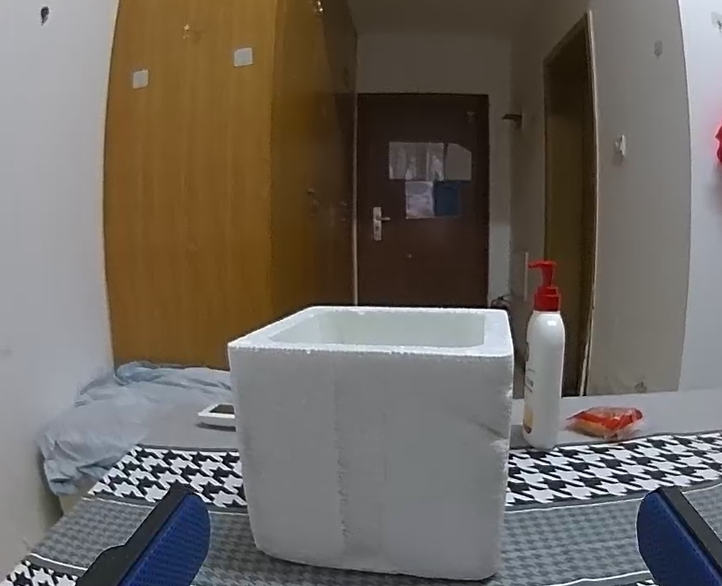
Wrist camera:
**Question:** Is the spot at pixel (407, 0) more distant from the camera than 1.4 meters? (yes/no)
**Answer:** Yes.

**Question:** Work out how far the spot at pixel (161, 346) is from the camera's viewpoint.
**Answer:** 1.62 meters.

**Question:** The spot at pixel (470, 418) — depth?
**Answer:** 0.29 meters.

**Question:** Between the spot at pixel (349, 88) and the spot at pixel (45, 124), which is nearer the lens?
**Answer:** The spot at pixel (45, 124).

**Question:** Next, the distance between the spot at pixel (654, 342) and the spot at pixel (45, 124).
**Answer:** 2.03 meters.

